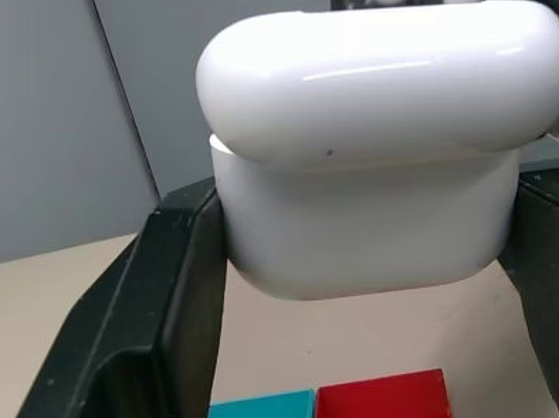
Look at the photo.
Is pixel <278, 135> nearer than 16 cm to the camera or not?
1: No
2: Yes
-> 2
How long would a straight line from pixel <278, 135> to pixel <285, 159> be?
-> 0.4 cm
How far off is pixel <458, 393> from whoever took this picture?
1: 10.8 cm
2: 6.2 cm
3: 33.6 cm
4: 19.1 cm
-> 3
